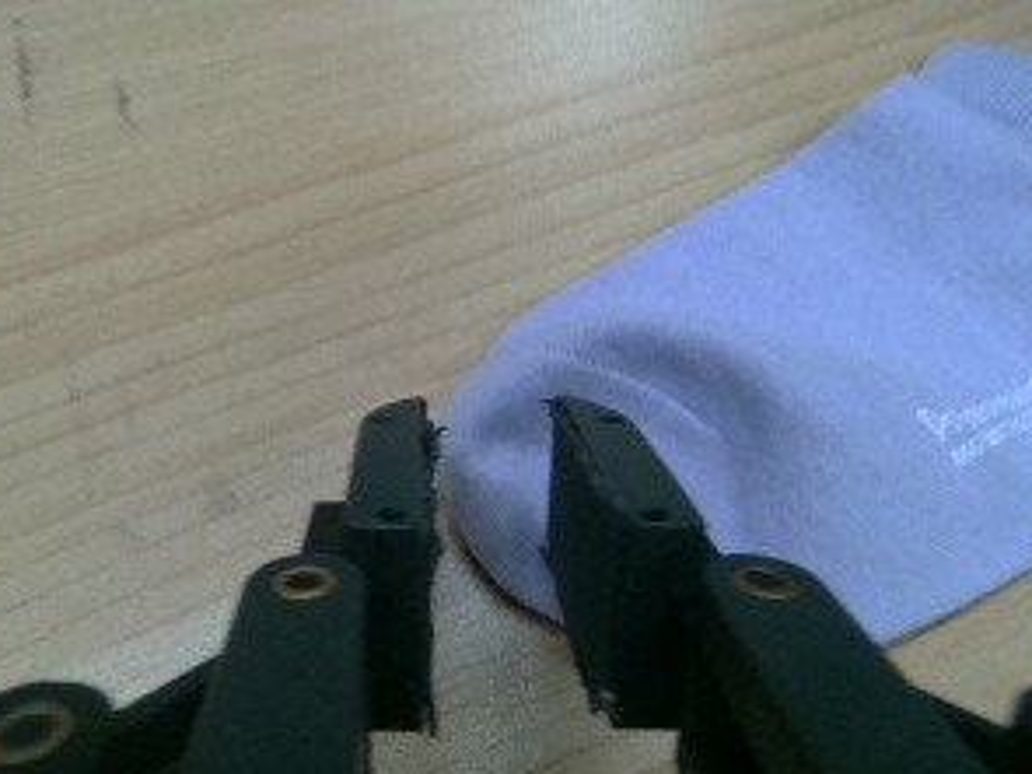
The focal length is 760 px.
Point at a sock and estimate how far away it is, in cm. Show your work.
Location: (869, 348)
Opposite edges: (742, 193), (989, 588)
Size in the image = √((989 − 742)² + (588 − 193)²) = 466 px
Physical size ≈ 8.0 cm
Distance = focal length × physical size ÷ size in the image = 760 × 8.0 ÷ 466 = 13.0 cm
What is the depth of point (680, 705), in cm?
7.6
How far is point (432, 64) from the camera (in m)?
0.169
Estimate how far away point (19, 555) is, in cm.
12.1
